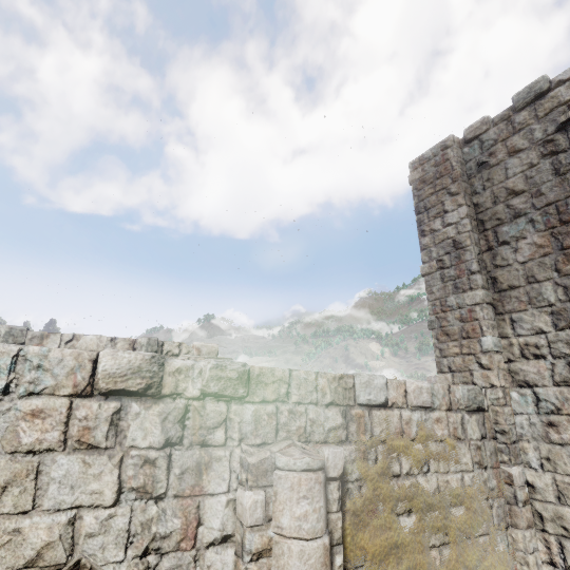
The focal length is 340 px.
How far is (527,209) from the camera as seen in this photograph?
707 cm

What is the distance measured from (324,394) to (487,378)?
4078 millimetres

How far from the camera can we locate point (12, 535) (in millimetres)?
2679

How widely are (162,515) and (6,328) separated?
16.6 ft

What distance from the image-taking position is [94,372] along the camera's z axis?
3295 mm

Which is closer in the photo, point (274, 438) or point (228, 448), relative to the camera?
point (228, 448)

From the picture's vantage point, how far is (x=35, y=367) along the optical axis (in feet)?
10.0

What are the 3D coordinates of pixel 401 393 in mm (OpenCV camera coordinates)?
(1860, 1746, 5517)

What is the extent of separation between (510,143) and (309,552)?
28.0 ft

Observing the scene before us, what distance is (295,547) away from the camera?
3.44 m

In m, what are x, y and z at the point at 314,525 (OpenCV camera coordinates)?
(0.29, 2.51, 3.54)

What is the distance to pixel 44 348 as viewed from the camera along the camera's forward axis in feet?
10.3

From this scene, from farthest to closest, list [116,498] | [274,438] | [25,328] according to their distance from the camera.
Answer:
1. [25,328]
2. [274,438]
3. [116,498]

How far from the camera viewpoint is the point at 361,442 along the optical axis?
15.7 ft

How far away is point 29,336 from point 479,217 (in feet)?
32.1

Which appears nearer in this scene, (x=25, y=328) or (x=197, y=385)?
(x=197, y=385)

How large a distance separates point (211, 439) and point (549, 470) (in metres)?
6.07

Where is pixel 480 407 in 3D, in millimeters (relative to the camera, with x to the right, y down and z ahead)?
(3615, 2290, 6429)

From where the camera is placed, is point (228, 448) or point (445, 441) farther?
point (445, 441)

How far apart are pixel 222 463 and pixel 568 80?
9.19 metres

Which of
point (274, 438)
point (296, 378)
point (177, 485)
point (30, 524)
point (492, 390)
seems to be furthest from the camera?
point (492, 390)

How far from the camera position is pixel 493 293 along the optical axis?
7365mm

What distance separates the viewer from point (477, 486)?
5.90m
